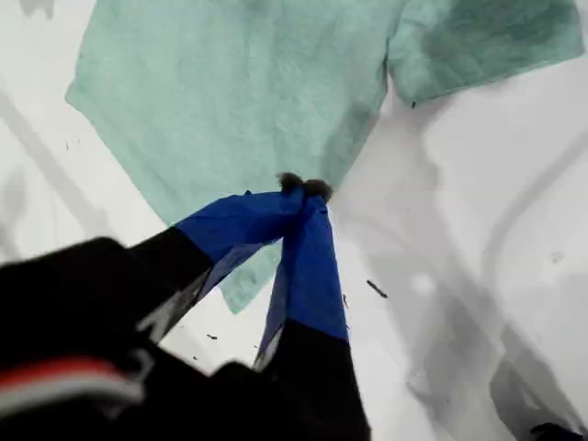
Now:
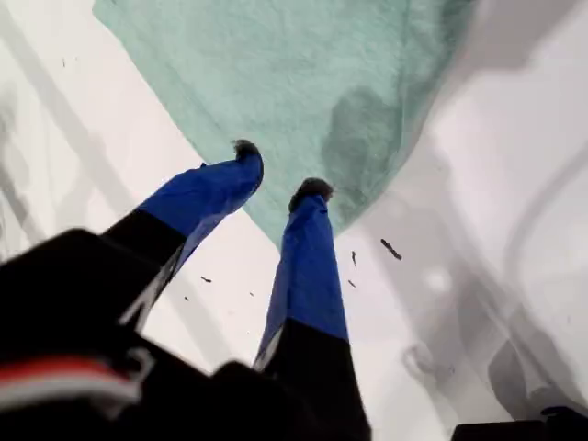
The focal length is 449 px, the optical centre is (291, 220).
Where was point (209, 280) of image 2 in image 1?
[214, 337]
